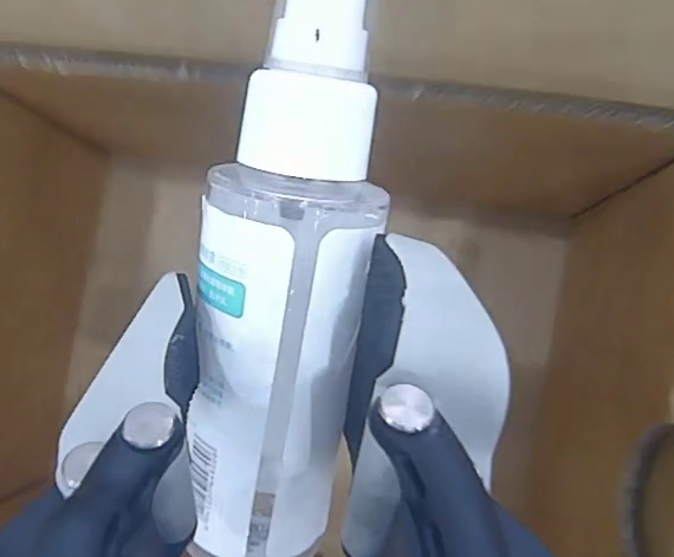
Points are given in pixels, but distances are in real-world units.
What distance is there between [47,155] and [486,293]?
268 millimetres

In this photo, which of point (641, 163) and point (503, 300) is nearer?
point (641, 163)

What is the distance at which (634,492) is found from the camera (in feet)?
0.66

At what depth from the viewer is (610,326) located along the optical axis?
0.824 ft

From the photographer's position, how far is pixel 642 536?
19.3 centimetres

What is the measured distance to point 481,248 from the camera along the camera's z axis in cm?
34.7

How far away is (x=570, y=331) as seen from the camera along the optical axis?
306mm

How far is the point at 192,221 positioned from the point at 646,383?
0.27 meters

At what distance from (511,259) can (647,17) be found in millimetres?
190

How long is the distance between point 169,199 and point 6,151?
0.11m

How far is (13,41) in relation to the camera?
216mm

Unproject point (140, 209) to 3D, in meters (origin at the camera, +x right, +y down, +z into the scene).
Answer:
(-0.134, -0.046, 0.367)

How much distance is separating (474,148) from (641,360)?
4.16 inches

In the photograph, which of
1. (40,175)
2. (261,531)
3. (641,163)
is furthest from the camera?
(40,175)

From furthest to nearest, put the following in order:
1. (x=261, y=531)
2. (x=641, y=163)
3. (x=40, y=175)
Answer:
(x=40, y=175)
(x=641, y=163)
(x=261, y=531)

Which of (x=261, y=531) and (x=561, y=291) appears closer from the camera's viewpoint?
(x=261, y=531)

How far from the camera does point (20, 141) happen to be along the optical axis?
284 mm

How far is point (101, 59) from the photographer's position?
21.3cm

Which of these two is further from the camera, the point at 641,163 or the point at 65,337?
the point at 65,337

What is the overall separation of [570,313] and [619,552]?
134 millimetres

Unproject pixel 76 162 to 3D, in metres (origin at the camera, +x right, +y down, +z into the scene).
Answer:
(-0.164, -0.072, 0.337)

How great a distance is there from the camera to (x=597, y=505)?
0.753 ft

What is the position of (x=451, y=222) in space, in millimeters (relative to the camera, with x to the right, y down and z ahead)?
(66, -34, 350)
